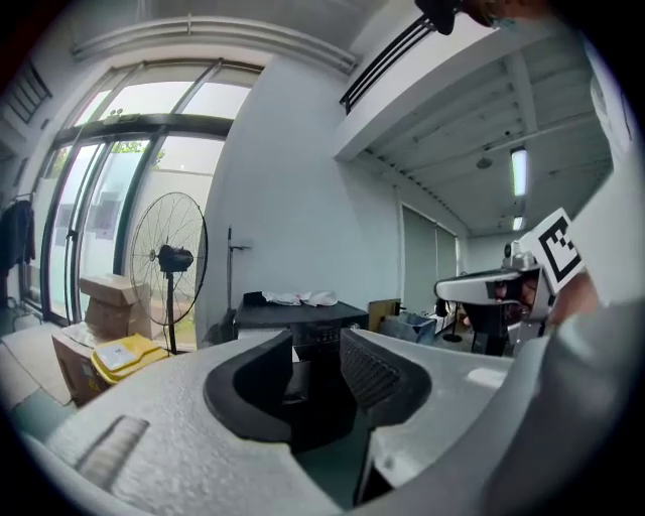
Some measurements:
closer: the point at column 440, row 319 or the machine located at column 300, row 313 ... the machine located at column 300, row 313
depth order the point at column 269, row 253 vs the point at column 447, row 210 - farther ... the point at column 447, row 210
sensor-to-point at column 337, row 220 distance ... 1.6 meters
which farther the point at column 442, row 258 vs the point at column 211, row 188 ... the point at column 442, row 258
